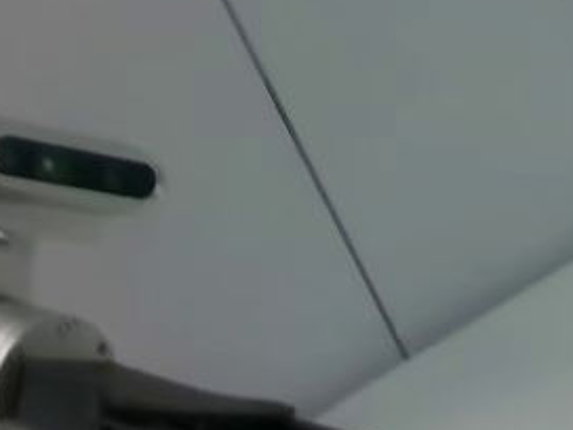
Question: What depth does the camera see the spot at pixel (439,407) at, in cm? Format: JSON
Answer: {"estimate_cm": 80}

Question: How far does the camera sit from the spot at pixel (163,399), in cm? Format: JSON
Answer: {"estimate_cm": 49}

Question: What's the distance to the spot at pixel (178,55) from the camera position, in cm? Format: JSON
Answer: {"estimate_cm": 87}

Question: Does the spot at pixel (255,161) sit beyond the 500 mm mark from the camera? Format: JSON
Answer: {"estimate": true}

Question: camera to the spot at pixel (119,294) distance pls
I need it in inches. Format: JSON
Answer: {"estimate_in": 35}

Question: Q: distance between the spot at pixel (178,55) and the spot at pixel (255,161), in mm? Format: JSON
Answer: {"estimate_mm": 90}

